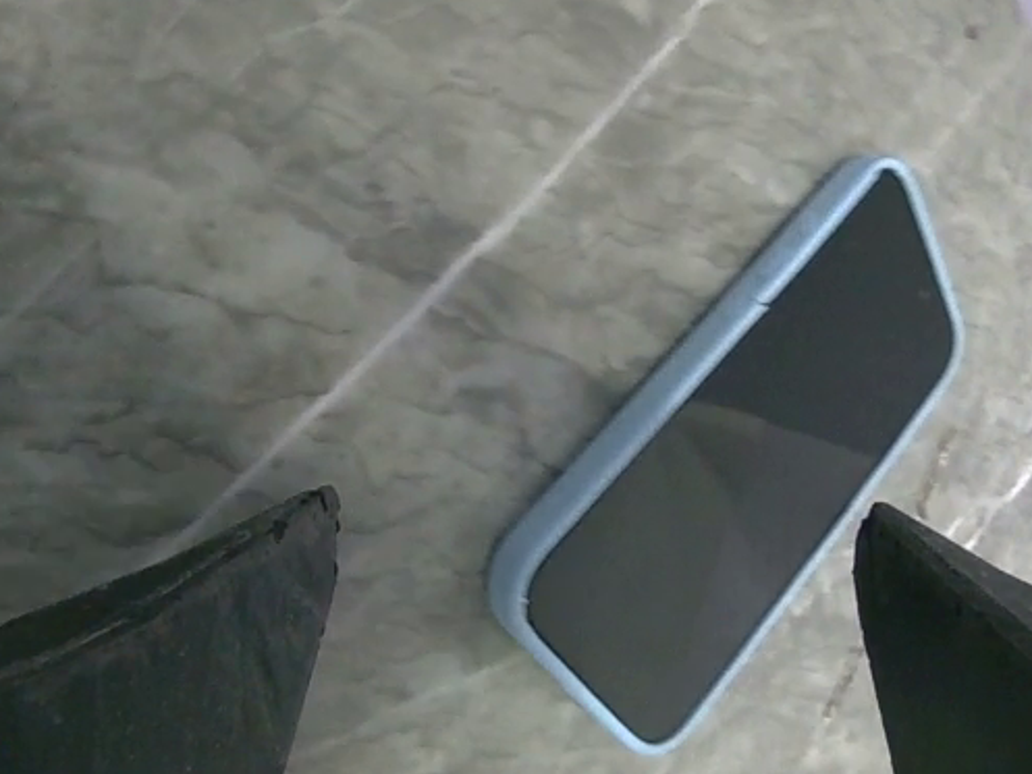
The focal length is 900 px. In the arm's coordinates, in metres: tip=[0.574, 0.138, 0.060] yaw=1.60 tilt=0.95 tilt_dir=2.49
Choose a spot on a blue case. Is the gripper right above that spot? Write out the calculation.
Blue case: pixel (740, 306)
Spot straight below the gripper: (476, 469)
Gap right in the image ≈ 0.062 m
Gap up in the image ≈ 0.029 m
Image right, in the arm's axes = (cos(yaw), sin(yaw)) = (cos(1.60), sin(1.60)) = (-0.029, 1.000)
Image up, in the arm's axes = (-sin(yaw), cos(yaw)) = (-1.000, -0.029)
Move = gap right × image right + gap up × image up = 0.062 × (-0.029, 1.000) + 0.029 × (-1.000, -0.029) = (-0.031, 0.061) m
New position = tip + move = (0.574, 0.138) + (-0.031, 0.061) = (0.543, 0.199) m
Distance to move = √((-0.031)² + 0.061²) = 0.068 m
Lined up (within 0.02 m)? 0.068 ≥ 0.02, so no
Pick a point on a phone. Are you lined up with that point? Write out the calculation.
Phone: pixel (648, 569)
Spot straight below the gripper: (476, 469)
Gap right in the image ≈ 0.037 m
Gap up in the image ≈ -0.027 m
Image right, in the arm's axes = (cos(yaw), sin(yaw)) = (cos(1.60), sin(1.60)) = (-0.029, 1.000)
Image up, in the arm's axes = (-sin(yaw), cos(yaw)) = (-1.000, -0.029)
Move = gap right × image right + gap up × image up = 0.037 × (-0.029, 1.000) + (-0.027) × (-1.000, -0.029) = (0.026, 0.038) m
New position = tip + move = (0.574, 0.138) + (0.026, 0.038) = (0.600, 0.176) m
Distance to move = √(0.026² + 0.038²) = 0.046 m
Lined up (within 0.02 m)? 0.046 ≥ 0.02, so no
